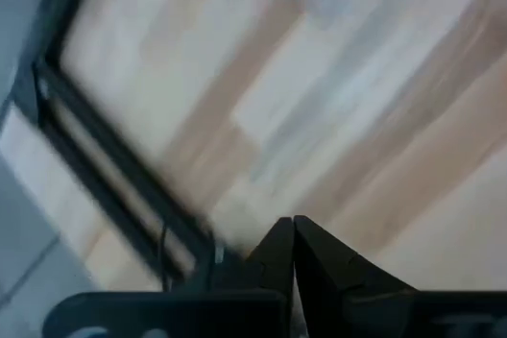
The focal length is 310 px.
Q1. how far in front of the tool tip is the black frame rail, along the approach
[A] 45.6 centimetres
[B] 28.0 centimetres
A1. B

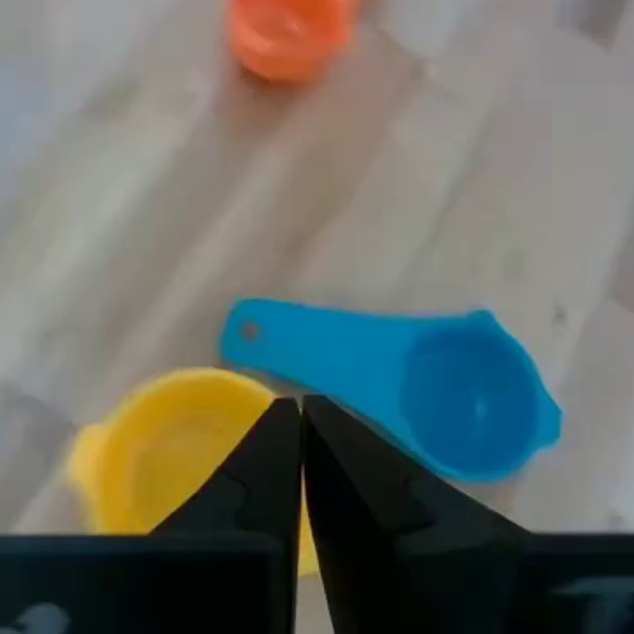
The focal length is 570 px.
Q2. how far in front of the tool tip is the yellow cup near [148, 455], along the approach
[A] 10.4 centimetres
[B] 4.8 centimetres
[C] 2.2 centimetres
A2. A

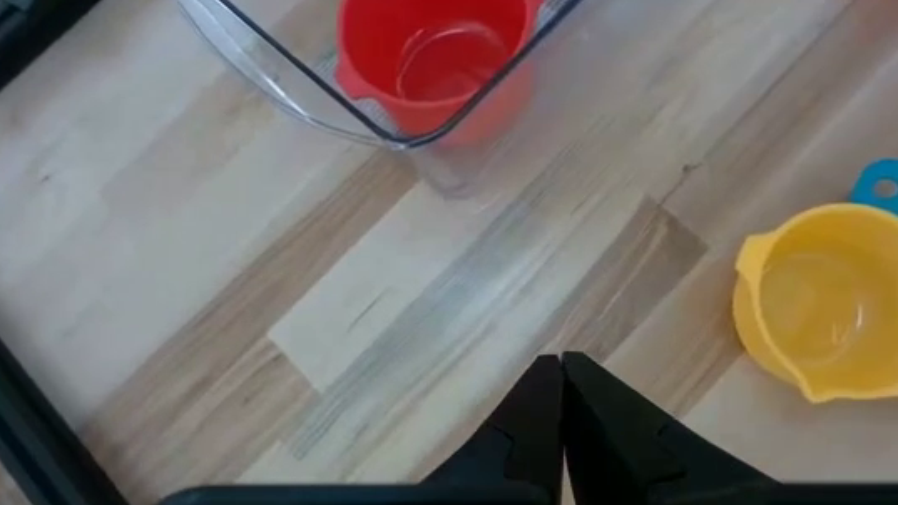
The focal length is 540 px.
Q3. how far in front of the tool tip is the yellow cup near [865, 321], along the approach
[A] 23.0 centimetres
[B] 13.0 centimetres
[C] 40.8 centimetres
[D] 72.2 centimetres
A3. B

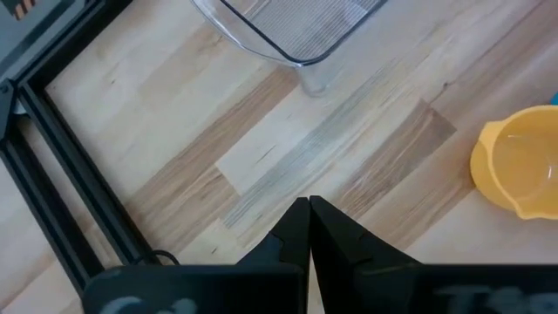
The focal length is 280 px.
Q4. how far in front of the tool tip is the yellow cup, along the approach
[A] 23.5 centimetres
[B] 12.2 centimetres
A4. B

